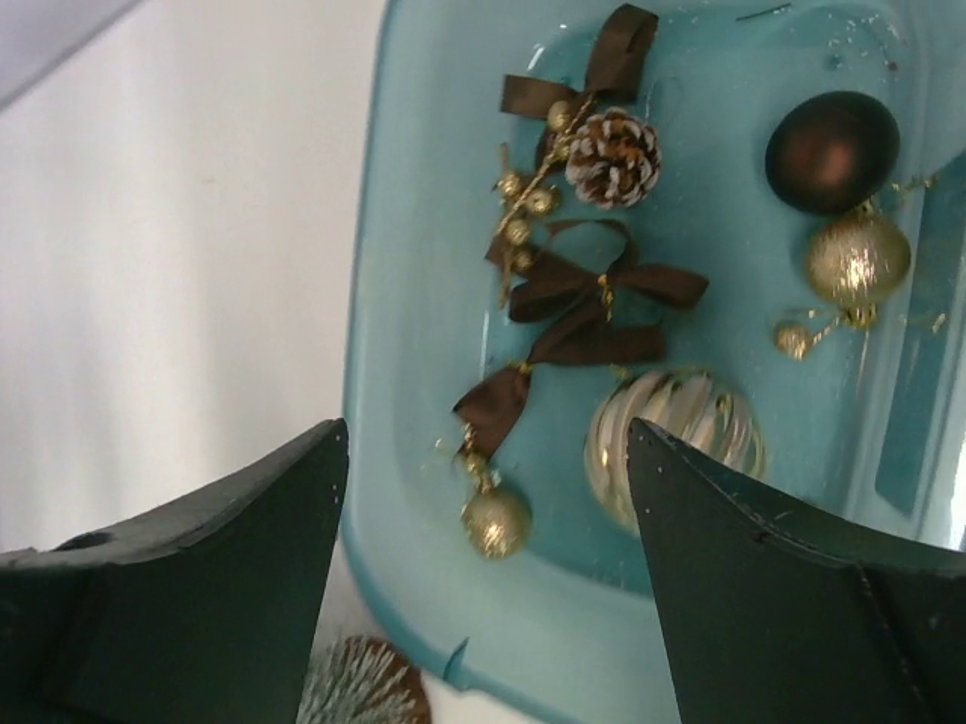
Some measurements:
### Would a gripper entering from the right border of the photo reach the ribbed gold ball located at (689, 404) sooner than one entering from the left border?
Yes

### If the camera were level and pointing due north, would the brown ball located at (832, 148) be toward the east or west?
East

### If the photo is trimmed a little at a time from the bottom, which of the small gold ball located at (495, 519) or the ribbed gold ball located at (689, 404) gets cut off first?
The small gold ball

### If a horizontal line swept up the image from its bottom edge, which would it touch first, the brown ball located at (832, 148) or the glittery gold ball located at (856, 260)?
The glittery gold ball

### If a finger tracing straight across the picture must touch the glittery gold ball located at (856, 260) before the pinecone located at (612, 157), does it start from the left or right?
Right

